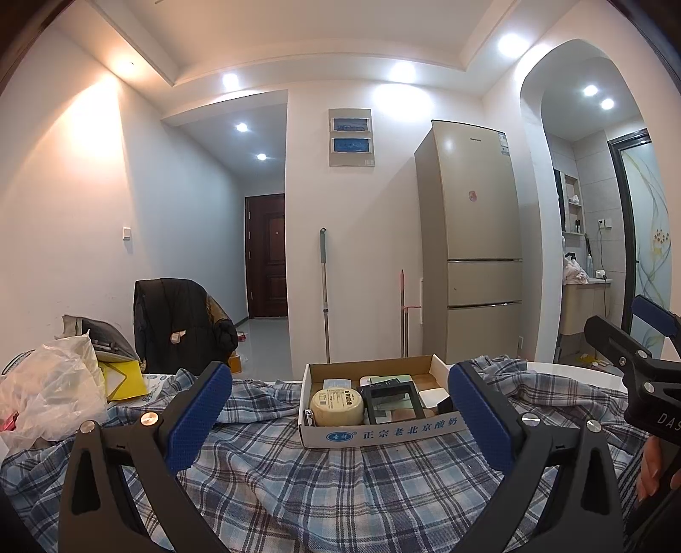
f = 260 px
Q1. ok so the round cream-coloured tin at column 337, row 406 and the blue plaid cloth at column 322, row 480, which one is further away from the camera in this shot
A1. round cream-coloured tin

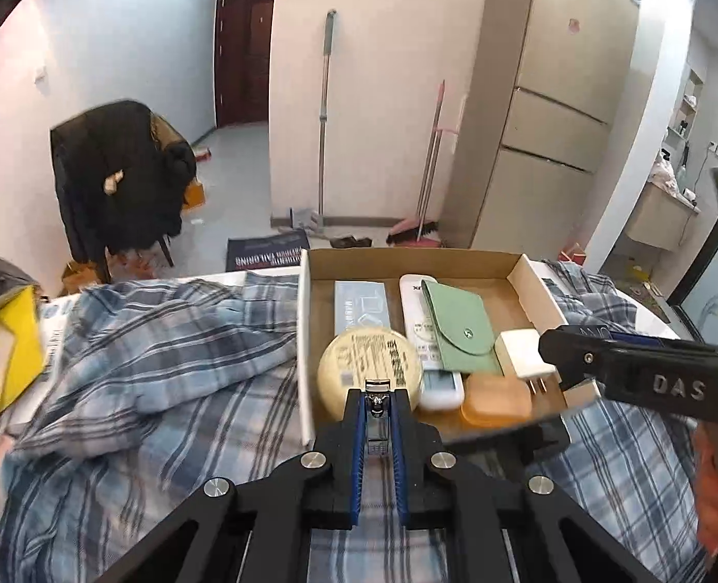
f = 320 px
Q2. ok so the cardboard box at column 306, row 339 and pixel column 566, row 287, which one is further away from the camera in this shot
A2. pixel column 566, row 287

